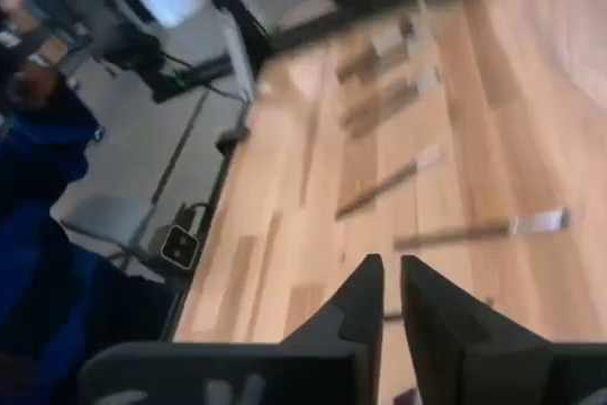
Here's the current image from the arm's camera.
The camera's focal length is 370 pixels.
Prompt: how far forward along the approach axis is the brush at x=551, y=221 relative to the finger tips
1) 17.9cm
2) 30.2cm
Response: 1

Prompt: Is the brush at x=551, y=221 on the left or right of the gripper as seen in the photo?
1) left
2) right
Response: 2

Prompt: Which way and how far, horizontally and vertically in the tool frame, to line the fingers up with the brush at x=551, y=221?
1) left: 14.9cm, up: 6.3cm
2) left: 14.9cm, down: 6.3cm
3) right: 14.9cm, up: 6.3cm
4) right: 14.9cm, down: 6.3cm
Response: 4

